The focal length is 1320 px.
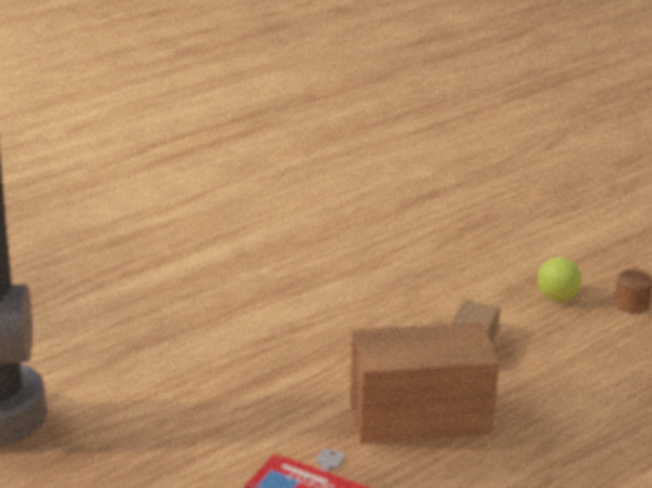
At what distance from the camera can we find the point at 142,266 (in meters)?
1.344

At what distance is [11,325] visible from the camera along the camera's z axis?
41.16 inches

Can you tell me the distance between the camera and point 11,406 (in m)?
1.081

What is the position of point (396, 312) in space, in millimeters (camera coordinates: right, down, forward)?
(68, 66, 1280)

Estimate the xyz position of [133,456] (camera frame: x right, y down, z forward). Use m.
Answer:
(-0.157, 0.174, 1.084)

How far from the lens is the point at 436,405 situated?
1093 millimetres

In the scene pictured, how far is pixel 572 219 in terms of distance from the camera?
145.0 cm

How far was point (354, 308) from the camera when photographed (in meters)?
1.284

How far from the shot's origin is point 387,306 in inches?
50.72

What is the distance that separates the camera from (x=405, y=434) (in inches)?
43.48

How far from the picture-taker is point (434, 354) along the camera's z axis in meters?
1.089
